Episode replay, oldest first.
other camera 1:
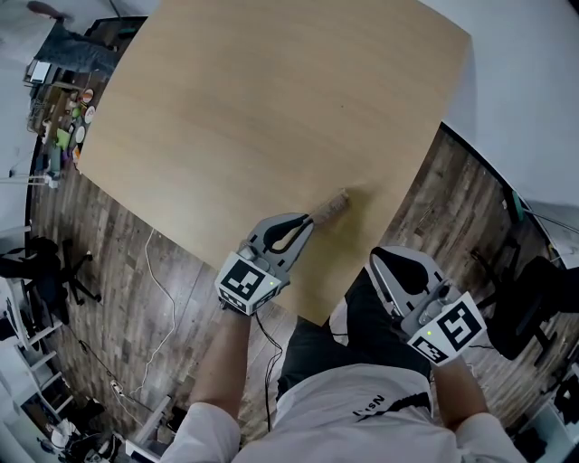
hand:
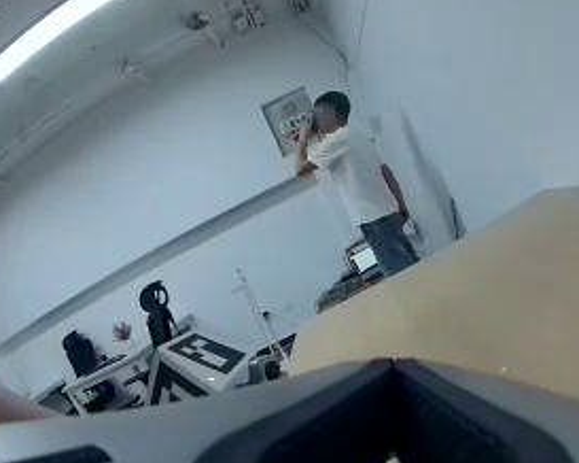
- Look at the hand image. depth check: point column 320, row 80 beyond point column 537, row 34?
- Yes
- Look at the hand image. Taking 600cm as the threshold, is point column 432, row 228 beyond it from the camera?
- No
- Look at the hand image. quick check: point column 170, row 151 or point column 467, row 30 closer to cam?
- Point column 467, row 30 is closest.
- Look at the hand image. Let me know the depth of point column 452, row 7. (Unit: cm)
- Roughly 90cm.
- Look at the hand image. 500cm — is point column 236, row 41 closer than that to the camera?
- Yes
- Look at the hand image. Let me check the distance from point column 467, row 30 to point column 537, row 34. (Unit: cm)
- The distance is about 35cm.
